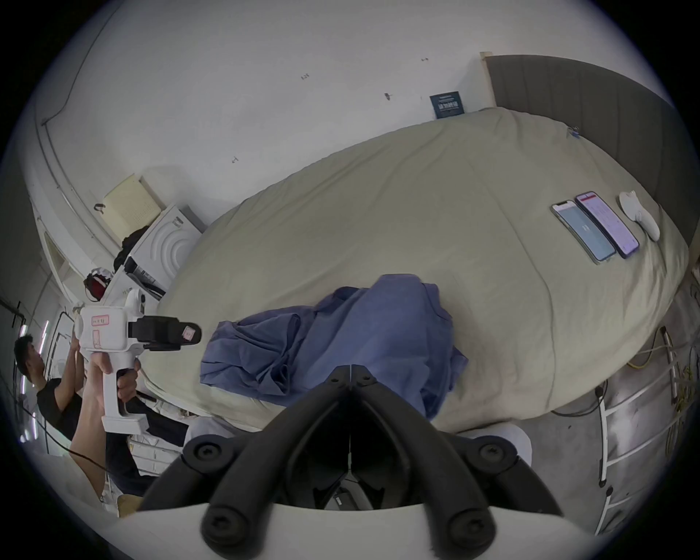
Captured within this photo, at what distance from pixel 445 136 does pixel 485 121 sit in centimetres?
24.2

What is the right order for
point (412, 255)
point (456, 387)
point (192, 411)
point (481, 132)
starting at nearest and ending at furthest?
point (456, 387)
point (412, 255)
point (192, 411)
point (481, 132)

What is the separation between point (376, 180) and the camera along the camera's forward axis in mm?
525

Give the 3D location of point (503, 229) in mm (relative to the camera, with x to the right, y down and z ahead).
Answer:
(256, -85, 277)

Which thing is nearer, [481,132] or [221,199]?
[481,132]

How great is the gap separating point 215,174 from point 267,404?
4.895 feet

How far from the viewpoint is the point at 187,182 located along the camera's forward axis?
113.0cm

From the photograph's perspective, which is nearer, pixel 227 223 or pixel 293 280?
pixel 293 280

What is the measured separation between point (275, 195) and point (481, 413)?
3.372 feet

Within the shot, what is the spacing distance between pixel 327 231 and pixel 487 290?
35.3 centimetres

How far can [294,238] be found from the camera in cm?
51.6

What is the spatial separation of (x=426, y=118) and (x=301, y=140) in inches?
28.47

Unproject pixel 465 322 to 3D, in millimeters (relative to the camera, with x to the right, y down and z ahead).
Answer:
(143, 52, 229)

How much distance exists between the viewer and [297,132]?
0.962 metres

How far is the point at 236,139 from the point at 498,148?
52.91 inches

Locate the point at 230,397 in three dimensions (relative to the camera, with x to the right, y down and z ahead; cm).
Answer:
(-24.1, 23.7, 33.0)

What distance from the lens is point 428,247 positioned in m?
0.321

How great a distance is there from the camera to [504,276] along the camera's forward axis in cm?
23.6

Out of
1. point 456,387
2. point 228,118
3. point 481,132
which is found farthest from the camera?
point 228,118

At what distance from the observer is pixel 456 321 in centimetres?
23.5

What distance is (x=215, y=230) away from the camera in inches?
41.86

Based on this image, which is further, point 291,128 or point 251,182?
point 251,182

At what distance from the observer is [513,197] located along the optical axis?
30.1 centimetres
